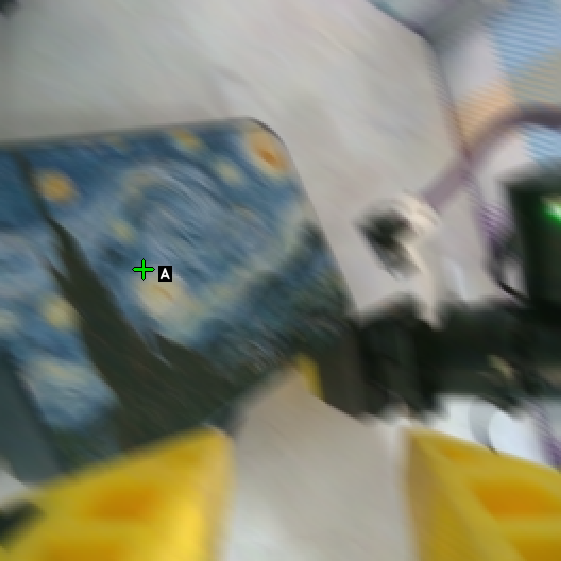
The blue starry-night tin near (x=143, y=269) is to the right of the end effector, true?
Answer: No
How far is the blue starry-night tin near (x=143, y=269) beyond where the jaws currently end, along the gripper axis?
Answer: About 3.9 inches
